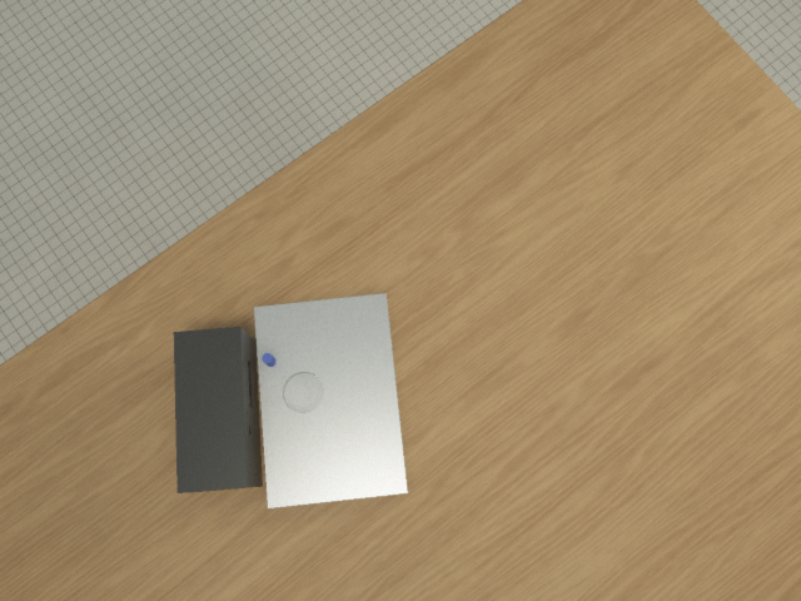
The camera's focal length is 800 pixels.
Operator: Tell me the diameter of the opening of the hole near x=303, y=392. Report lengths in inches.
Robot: 1.6
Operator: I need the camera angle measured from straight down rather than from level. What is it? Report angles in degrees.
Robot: 13
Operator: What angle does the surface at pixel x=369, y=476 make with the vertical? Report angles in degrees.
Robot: 90
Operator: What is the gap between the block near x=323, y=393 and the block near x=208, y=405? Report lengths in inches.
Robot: 0.2
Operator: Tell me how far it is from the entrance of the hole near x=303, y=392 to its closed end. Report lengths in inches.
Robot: 0.4
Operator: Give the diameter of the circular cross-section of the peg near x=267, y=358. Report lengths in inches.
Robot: 0.4
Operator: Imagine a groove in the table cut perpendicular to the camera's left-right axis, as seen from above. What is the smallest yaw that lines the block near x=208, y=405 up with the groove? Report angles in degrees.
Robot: 5
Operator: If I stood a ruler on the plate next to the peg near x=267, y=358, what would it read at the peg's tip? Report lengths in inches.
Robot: 0.9
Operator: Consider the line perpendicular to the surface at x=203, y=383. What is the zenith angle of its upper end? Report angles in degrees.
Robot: 0
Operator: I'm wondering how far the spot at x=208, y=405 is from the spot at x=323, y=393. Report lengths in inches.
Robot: 4.7
